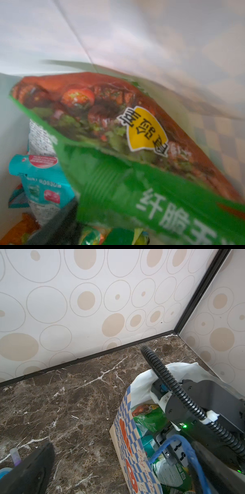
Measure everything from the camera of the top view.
Q1. From where the camera sits, does the crinkly teal packet at (x=42, y=180) lie nearer than the spot at pixel (x=15, y=199)?
A. No
B. Yes
A1. B

Q2. Which one is more distant from the lens: the spot at pixel (x=69, y=20) or the spot at pixel (x=20, y=218)?
A. the spot at pixel (x=69, y=20)
B. the spot at pixel (x=20, y=218)
A2. B

Q3. What's the distance from my viewpoint to the spot at pixel (x=6, y=162)?
A. 22.9 cm
B. 10.2 cm
C. 15.3 cm
A3. C

